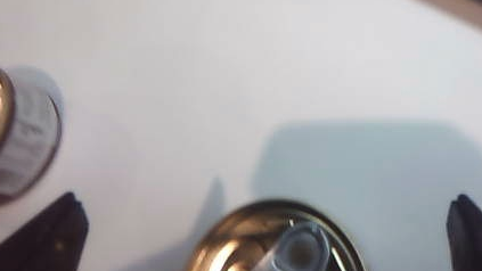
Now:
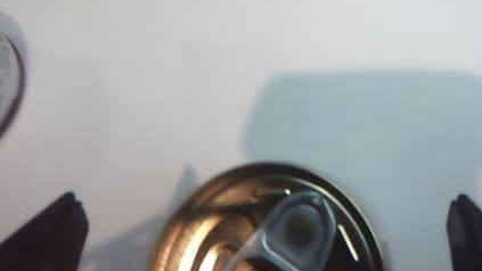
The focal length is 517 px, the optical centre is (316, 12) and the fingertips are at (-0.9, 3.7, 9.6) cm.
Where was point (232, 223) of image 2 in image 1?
[247, 248]
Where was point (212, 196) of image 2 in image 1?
[230, 226]
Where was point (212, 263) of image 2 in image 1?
out of view
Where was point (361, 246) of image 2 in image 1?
[350, 266]
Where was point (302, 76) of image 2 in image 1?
[302, 127]
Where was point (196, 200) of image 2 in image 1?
[218, 230]
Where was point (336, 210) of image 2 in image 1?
[330, 237]
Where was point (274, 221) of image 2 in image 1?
[280, 246]
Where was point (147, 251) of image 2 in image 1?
[178, 270]
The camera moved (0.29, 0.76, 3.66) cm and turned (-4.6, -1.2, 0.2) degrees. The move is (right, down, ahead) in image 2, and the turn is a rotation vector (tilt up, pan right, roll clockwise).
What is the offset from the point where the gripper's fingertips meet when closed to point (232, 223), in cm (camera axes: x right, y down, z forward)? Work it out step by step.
Match in image 1: (247, 248)
Lens distortion: small
Corrected for the turn = (247, 248) rotated by (4.6, 1.2, -0.2) degrees = (261, 199)
Disparity in x = 261 - 232 = 29 px
Pixels from centre = 261 - 316 = -55 px
Depth = (focal length × move right - pixels from centre × move ahead) / disparity = (517 × 0.29 - (-55) × 3.66) / 29 = (149.93 - (-201.3)) / 29 = 351.23 / 29 = 12.1 cm
Right of the camera = (x - centre x) × depth / focal length = (232 - 316) × 12.1 / 517 = -2.0 cm
Down from the camera = (y - centre y) × depth / focal length = (223 - 12) × 12.1 / 517 = 4.9 cm
Offset = (right, down, depth) - fingertips = (-2.0, 4.9, 12.1) - (-0.9, 3.7, 9.6) = (-1.1, 1.2, 2.5) cm
Between the fingers? no
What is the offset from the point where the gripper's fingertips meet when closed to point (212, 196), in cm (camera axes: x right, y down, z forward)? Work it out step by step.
Match in image 1: (230, 226)
Lens distortion: small
Corrected for the turn = (230, 226) rotated by (4.6, 1.2, -0.2) degrees = (244, 179)
Disparity in x = 244 - 212 = 32 px
Pixels from centre = 244 - 316 = -72 px
Depth = (focal length × move right - pixels from centre × move ahead) / disparity = (517 × 0.29 - (-72) × 3.66) / 32 = (149.93 - (-263.52)) / 32 = 413.45 / 32 = 12.9 cm
Right of the camera = (x - centre x) × depth / focal length = (212 - 316) × 12.9 / 517 = -2.6 cm
Down from the camera = (y - centre y) × depth / focal length = (196 - 12) × 12.9 / 517 = 4.6 cm
Offset = (right, down, depth) - fingertips = (-2.6, 4.6, 12.9) - (-0.9, 3.7, 9.6) = (-1.7, 0.9, 3.3) cm
Between the fingers? no
